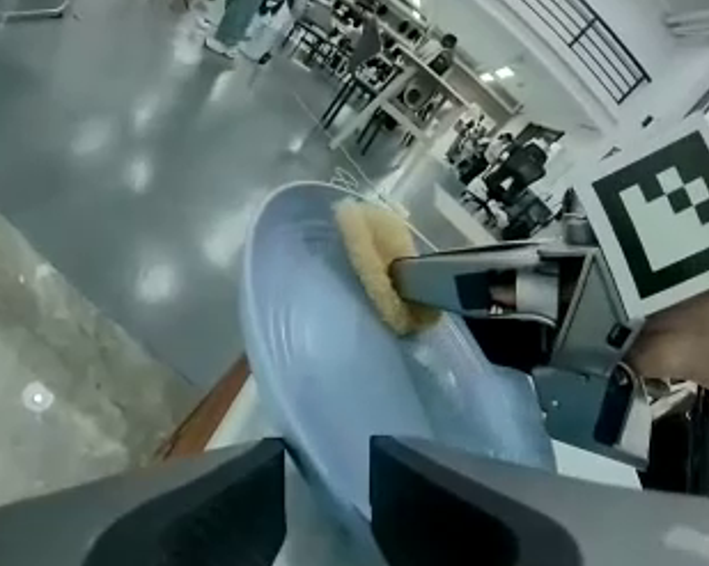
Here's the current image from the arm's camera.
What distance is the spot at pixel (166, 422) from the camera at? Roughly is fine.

66 centimeters

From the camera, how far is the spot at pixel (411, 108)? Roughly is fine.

206 centimeters

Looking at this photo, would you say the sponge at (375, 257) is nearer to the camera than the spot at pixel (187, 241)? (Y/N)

Y

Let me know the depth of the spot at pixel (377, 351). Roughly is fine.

16 centimeters

